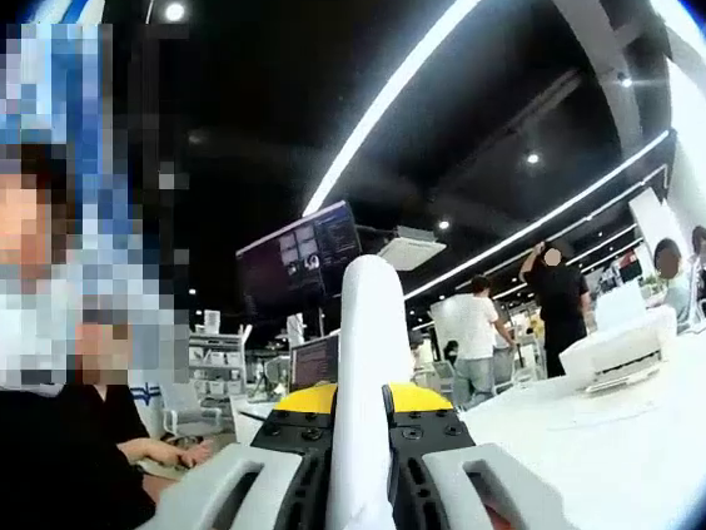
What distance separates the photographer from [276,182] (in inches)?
107.23

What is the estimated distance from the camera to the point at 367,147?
8.006 ft

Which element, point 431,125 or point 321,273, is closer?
point 321,273

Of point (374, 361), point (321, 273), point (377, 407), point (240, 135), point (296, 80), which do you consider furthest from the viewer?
point (240, 135)

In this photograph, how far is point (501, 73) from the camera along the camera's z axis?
163.0 centimetres

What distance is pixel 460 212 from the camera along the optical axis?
3426 mm

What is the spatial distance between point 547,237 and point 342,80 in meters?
4.860

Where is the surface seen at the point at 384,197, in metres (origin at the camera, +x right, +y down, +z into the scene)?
(0.380, -0.812, 3.088)

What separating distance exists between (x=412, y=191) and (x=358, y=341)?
3150 millimetres

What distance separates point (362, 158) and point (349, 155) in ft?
2.176

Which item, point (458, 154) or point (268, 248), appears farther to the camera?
point (458, 154)

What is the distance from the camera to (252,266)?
3.636 feet

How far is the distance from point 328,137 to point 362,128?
71.0 centimetres

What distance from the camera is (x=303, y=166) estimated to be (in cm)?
258.6

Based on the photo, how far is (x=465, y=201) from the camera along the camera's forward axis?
3.233 meters

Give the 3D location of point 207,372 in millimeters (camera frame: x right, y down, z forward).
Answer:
(-2746, 2005, 4115)

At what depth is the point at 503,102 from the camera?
1914 millimetres
